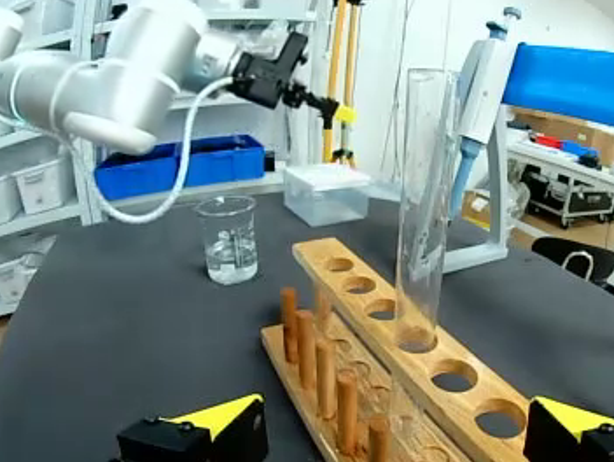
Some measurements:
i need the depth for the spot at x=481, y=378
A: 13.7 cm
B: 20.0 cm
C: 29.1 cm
A
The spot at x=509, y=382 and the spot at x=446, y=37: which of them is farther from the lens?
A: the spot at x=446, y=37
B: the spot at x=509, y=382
A
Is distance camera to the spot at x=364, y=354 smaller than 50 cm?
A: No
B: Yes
B
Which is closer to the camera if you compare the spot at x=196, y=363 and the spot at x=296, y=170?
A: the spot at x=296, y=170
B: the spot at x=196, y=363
B
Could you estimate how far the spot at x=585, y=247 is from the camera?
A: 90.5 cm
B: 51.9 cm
A
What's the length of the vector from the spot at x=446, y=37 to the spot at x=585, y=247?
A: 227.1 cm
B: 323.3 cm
A
